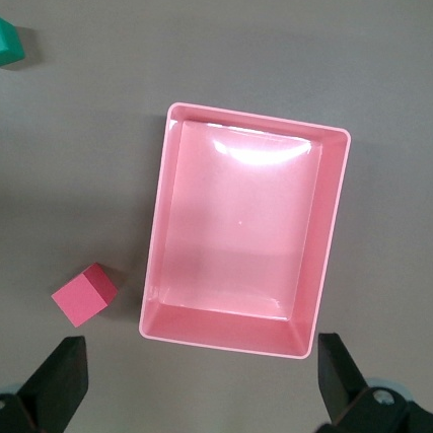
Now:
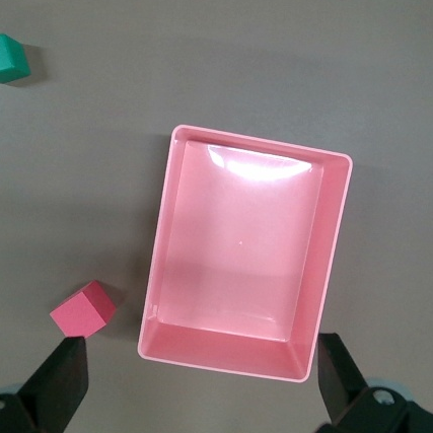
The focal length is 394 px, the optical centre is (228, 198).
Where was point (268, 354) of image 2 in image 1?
[269, 332]
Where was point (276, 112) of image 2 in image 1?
[273, 89]
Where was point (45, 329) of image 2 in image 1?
[47, 311]
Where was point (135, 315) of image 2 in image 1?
[136, 296]
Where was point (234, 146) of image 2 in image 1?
[232, 124]
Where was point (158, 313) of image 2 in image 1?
[159, 295]
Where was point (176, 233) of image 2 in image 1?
[176, 214]
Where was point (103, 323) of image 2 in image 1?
[105, 305]
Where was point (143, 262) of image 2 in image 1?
[143, 243]
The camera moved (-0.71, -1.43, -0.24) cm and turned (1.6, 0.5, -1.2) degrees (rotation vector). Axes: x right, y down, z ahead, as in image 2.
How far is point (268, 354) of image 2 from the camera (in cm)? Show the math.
Match in image 1: (269, 332)
Lens distortion: small
Corrected for the turn = (269, 332) rotated by (-1.6, -0.5, 1.2) degrees = (263, 345)
Shift in y = 345 - 354 = -9 px, too small to triangulate
Depth ~ 59.8 cm
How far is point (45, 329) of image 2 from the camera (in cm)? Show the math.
Match in image 1: (47, 311)
Lens distortion: small
Corrected for the turn = (47, 311) rotated by (-1.6, -0.5, 1.2) degrees = (39, 320)
Shift in y = 320 - 329 = -9 px, too small to triangulate
Depth ~ 63.1 cm
